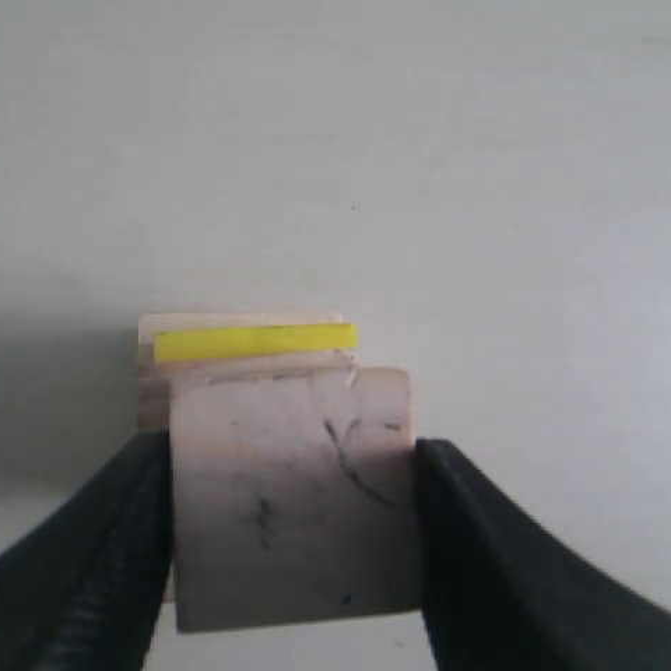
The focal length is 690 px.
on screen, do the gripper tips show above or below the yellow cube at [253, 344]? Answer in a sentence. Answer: In the frame, the gripper tips are below the yellow cube at [253, 344].
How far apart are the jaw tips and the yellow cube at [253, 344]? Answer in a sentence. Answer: Distance is 3.2 inches.
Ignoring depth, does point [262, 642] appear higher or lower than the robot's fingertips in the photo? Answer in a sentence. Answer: In the photo, point [262, 642] appears lower than the robot's fingertips.
